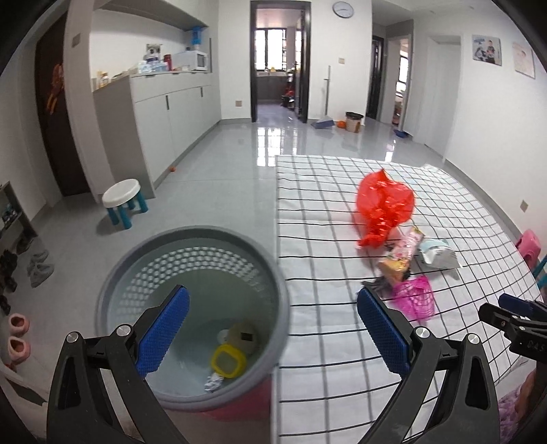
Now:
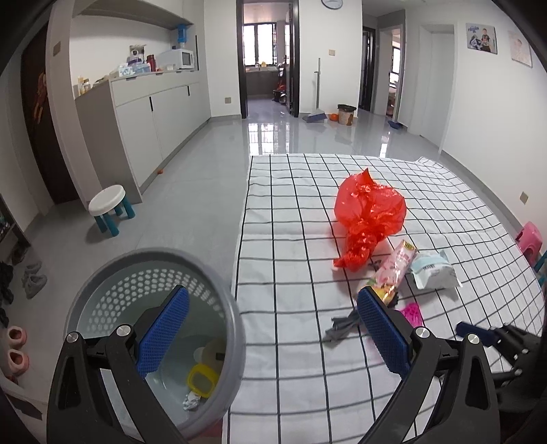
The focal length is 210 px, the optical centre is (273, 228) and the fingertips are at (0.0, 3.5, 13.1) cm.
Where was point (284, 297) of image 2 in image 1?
[320, 268]
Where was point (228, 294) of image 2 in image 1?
[274, 264]
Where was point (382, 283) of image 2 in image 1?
[398, 257]
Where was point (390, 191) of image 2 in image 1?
[402, 186]
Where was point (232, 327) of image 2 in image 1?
[280, 291]
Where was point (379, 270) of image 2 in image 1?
[394, 249]
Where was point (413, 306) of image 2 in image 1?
[423, 279]
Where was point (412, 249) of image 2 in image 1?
[420, 234]
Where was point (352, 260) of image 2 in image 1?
[374, 238]
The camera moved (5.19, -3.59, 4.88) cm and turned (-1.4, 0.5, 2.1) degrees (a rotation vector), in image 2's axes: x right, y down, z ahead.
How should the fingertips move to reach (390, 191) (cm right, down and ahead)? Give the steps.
Match in image 1: (402, 186)
Lens distortion: too large to triangulate
Estimated depth ≈ 25.8 cm
Right of the camera ≈ 16.4 cm
Down from the camera ≈ -5.3 cm
From the fingertips = (right, down, depth) - fingertips = (16.4, -5.3, 25.8) - (0.0, 3.5, 13.1) = (16.4, -8.8, 12.7) cm
If I closed now, would that point be between the fingertips? no
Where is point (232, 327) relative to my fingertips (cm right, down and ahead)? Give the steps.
Match in image 1: (280, 291)
Lens distortion: too large to triangulate
Estimated depth ≈ 19.1 cm
Right of the camera ≈ -4.1 cm
Down from the camera ≈ 9.9 cm
From the fingertips = (right, down, depth) - fingertips = (-4.1, 9.9, 19.1) - (0.0, 3.5, 13.1) = (-4.1, 6.4, 6.0) cm
If I closed now, would that point be between the fingertips? no
